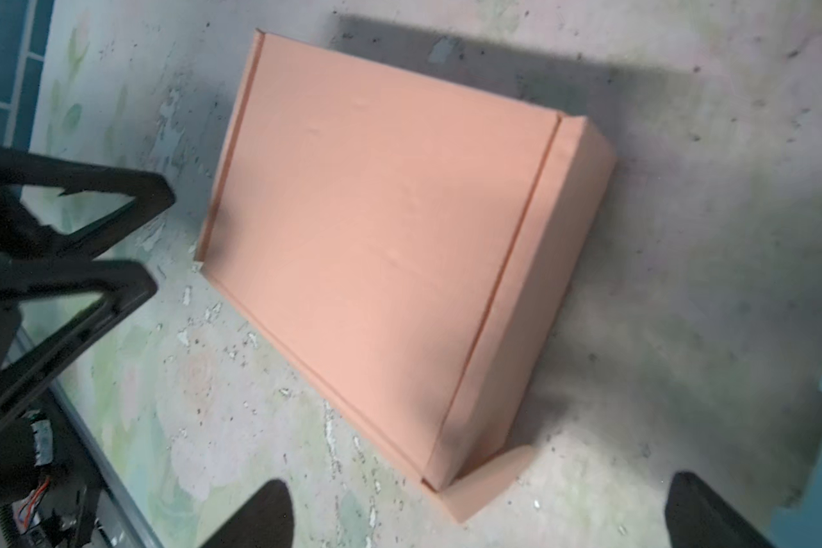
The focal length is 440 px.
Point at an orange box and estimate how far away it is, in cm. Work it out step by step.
Pixel: (405, 197)
Opposite edges: (345, 416), (439, 80)
Apparent size = sqrt((439 - 345)^2 + (416 - 80)^2) = 349 px
Physical size: about 10.1 cm
Depth = focal length * physical size / apparent size = 440 * 10.1 / 349 = 12.7 cm
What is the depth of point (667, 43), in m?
0.135
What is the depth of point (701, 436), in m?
0.123
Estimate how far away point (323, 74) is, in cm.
15.6
